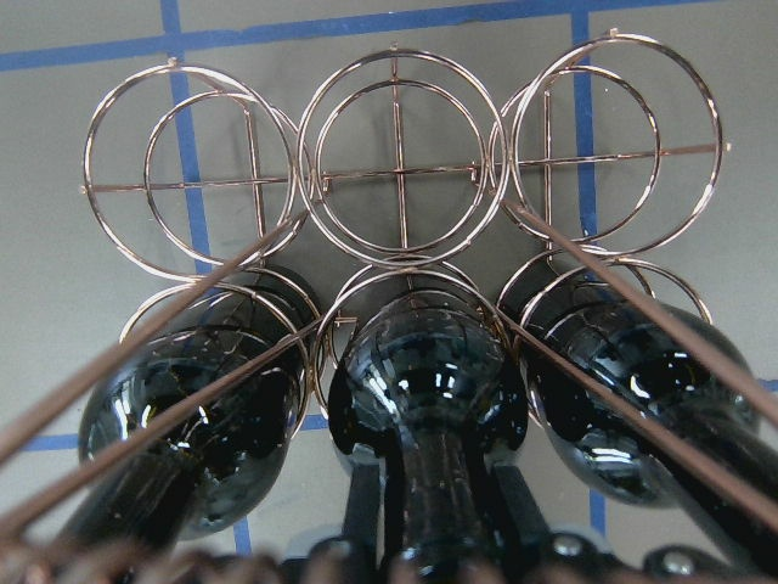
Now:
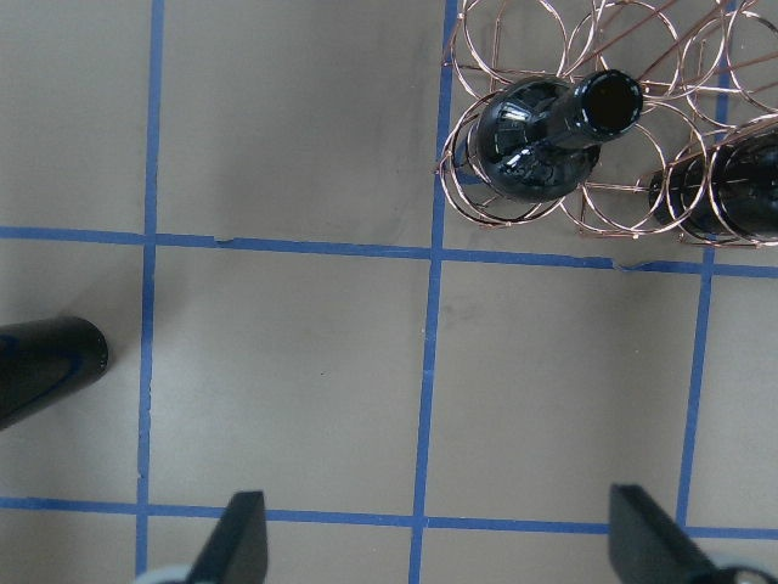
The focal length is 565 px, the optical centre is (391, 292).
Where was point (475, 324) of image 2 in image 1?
[295, 508]
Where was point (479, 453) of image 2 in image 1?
out of view
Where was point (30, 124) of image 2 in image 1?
out of view
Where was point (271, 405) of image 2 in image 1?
out of view
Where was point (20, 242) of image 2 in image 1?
out of view
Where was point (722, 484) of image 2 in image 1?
out of view
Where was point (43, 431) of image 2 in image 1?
out of view
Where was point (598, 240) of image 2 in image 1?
hidden
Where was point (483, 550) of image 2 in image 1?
out of view
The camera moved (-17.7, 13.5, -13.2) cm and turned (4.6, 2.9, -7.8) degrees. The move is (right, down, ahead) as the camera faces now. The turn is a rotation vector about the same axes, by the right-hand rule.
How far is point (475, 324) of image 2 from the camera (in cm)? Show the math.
Same point in image 1: (295, 508)
Lens distortion: small
With the camera's turn undone = (295, 508) rotated by (-4.6, -2.9, 7.8) degrees = (228, 547)
Shift in x = 228 - 475 = -247 px
Pixels from centre = 228 - 391 = -163 px
Depth = (focal length * move right - pixels from centre * move ahead) / shift = (565 * (-17.7) - (-163) * (-13.2)) / (-247) = (-10000.5 - 2151.6) / (-247) = -12152.1 / (-247) = 49.2 cm
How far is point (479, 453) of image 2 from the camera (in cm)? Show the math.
Same point in image 1: out of view, so can't triangulate
Depth by eye ~ 50.2 cm
